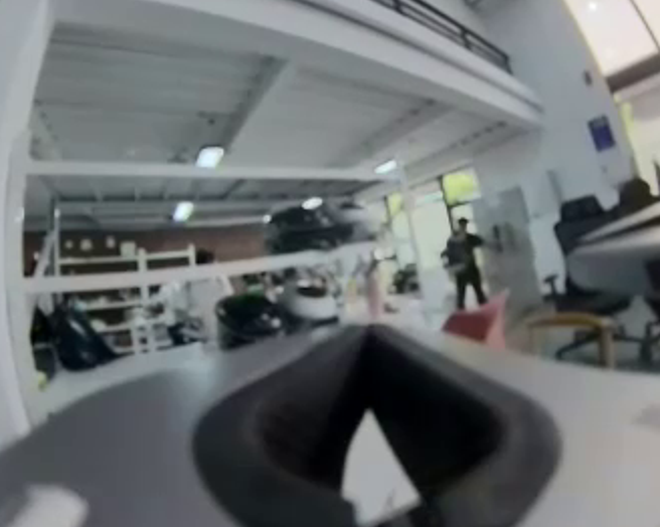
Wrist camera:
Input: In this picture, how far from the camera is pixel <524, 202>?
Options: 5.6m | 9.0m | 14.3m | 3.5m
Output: 3.5m
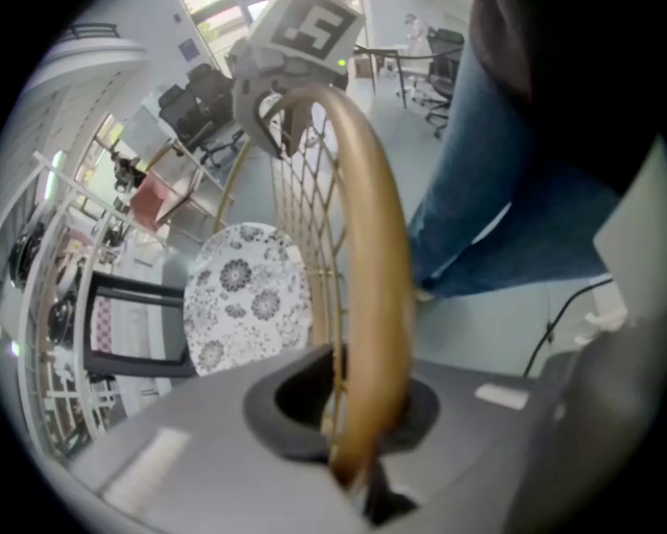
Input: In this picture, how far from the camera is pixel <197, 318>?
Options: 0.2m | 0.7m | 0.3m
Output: 0.3m
